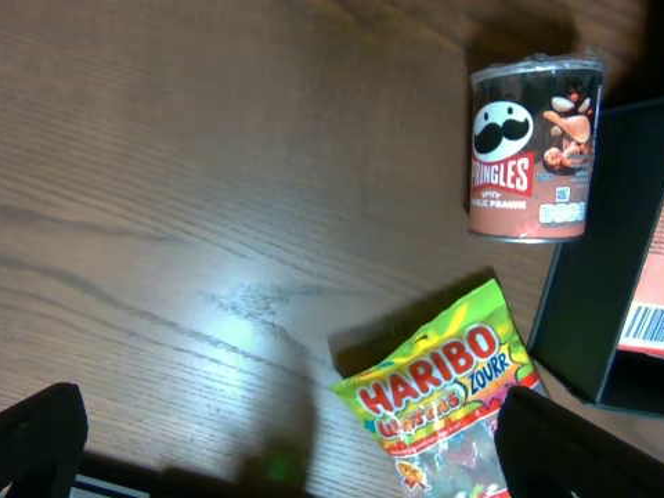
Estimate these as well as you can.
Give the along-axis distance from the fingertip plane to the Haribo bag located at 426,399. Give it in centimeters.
17.3 cm along the approach axis.
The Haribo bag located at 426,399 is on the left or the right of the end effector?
Going by the photo, right.
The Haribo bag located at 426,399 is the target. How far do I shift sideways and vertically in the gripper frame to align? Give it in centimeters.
Move the gripper 10.2 cm to the right and 16.8 cm down.
